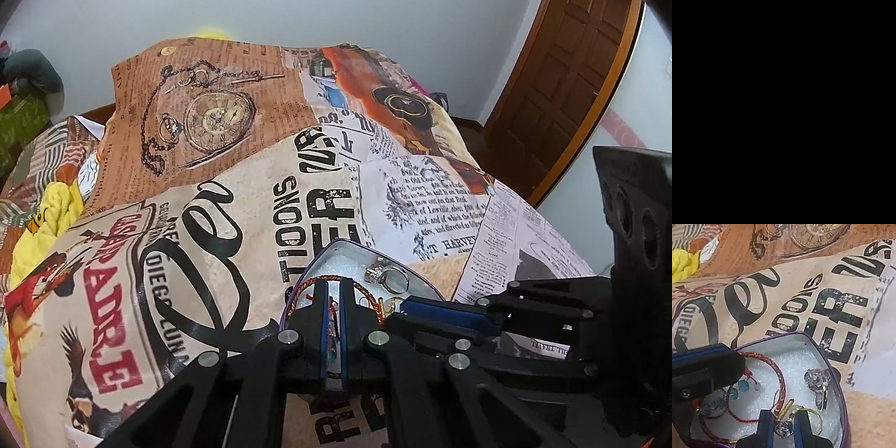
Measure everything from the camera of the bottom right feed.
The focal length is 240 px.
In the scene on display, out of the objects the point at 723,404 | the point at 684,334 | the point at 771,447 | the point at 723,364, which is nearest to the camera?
the point at 771,447

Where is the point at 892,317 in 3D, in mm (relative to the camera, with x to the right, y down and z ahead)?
(87, -16, 181)

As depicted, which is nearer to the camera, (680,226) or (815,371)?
(815,371)

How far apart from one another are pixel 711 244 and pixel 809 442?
65.2cm

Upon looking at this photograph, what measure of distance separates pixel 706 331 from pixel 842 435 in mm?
173

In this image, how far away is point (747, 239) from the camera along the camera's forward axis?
0.480 metres

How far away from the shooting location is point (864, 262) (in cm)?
22.7

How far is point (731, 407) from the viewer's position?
5.36 inches

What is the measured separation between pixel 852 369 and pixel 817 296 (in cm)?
7.0

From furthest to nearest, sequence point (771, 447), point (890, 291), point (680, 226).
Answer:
point (680, 226), point (890, 291), point (771, 447)

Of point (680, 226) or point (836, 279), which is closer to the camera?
point (836, 279)

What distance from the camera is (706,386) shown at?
0.102 m

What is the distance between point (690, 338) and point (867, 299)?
6.59 inches

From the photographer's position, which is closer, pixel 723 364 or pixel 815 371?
pixel 723 364

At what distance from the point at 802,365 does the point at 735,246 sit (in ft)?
1.387

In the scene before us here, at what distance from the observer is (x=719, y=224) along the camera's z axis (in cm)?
83.0

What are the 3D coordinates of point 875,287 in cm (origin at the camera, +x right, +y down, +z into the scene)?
(7.6, -4.2, 19.2)

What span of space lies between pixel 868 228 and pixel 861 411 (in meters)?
0.310

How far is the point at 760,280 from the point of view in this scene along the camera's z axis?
26.5 centimetres

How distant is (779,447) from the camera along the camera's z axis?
0.376ft

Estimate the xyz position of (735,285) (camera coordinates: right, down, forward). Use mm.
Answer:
(-51, -55, 255)

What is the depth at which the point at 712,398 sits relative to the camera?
0.462ft

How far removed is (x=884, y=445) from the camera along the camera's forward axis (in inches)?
4.94
